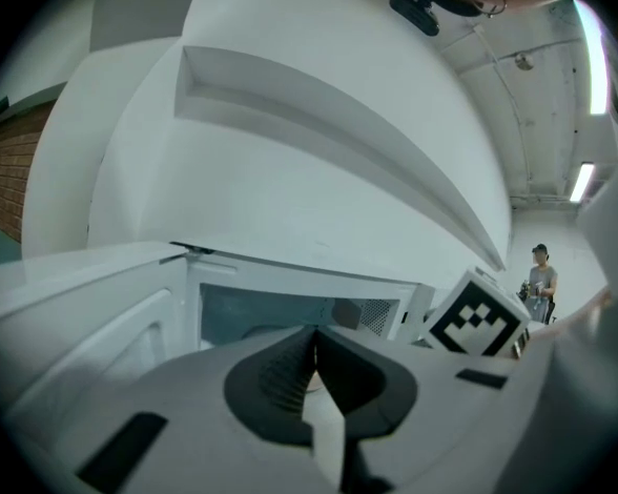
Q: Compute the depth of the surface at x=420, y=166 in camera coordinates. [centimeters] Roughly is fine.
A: 56 cm.
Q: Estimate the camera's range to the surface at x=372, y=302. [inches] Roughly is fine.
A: 11 in.
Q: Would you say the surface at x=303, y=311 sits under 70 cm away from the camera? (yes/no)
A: Yes.
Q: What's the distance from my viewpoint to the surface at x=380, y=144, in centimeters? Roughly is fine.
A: 52 cm.
